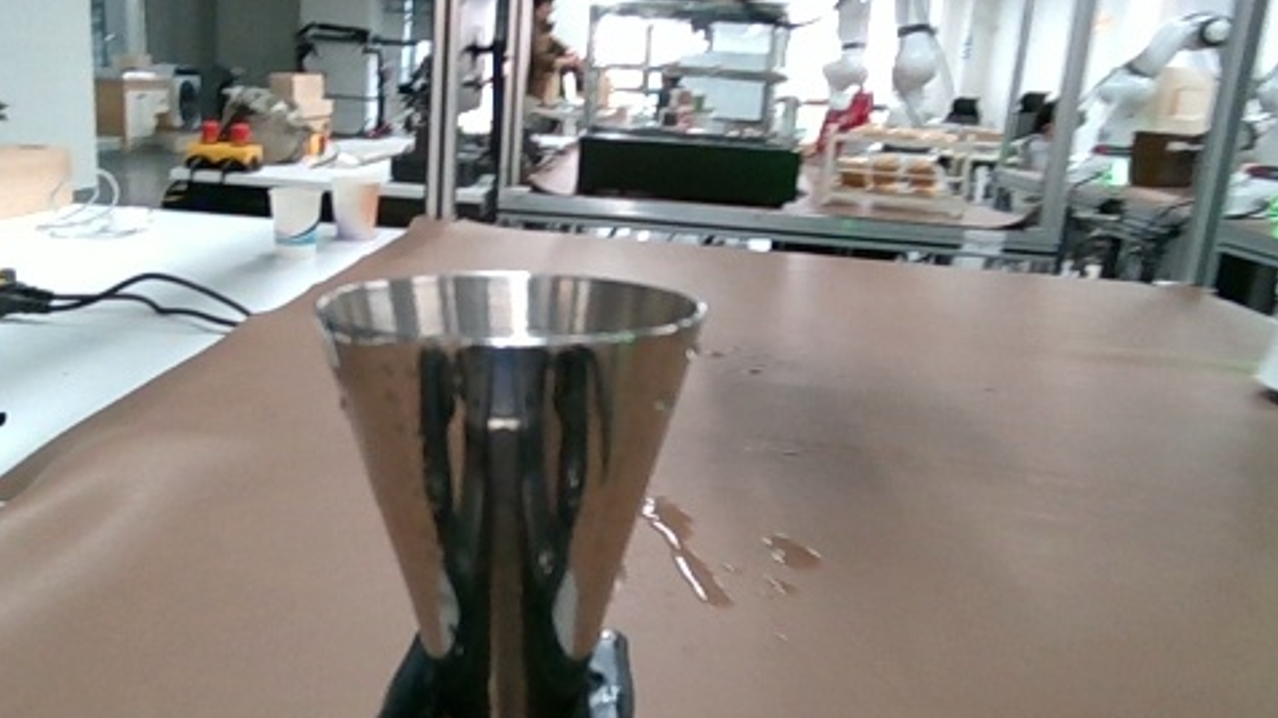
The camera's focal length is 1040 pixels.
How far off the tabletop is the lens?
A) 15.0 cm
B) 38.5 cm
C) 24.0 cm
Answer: C)
